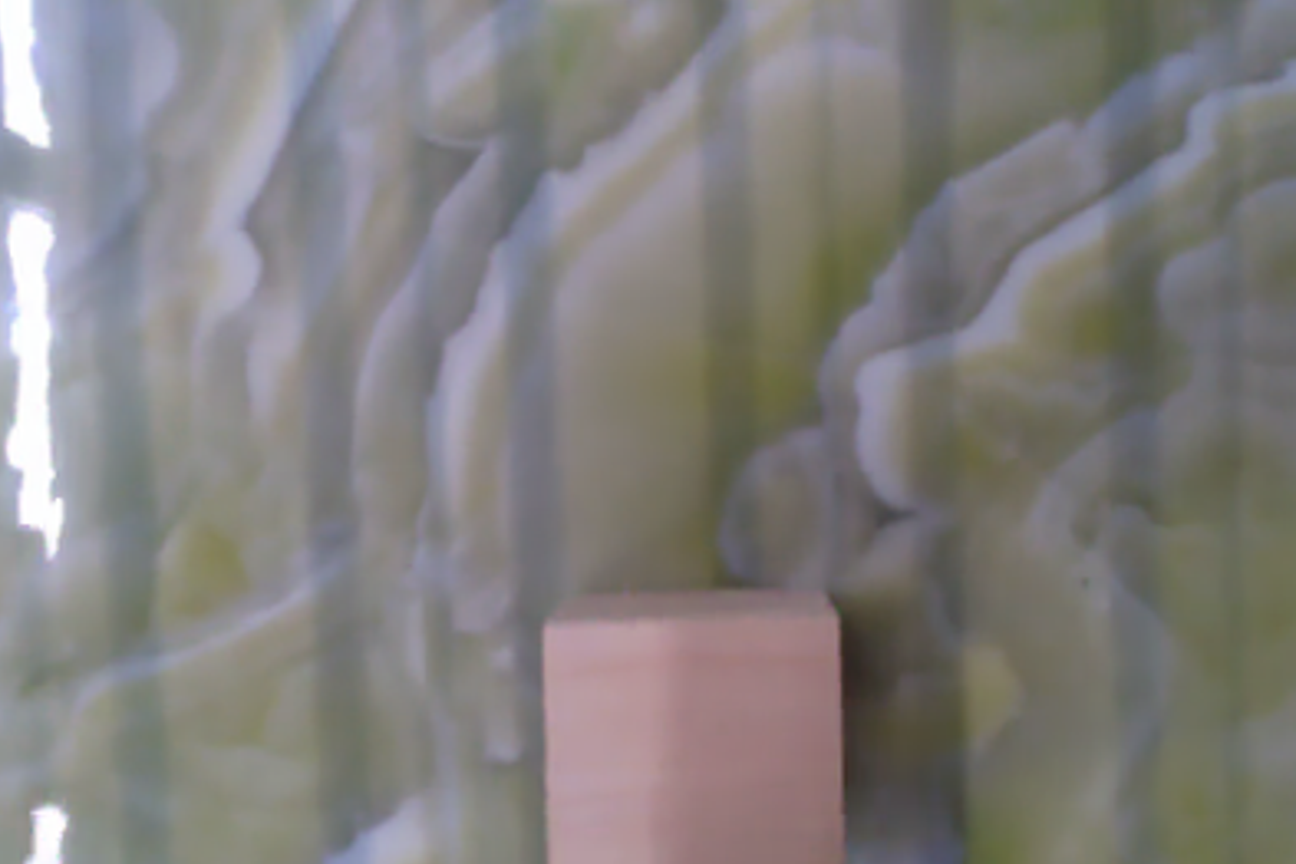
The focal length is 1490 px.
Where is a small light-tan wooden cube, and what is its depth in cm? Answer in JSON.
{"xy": [694, 697], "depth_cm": 24.9}
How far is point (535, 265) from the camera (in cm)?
29.3
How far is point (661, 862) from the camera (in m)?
0.25
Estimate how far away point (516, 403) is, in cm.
29.5
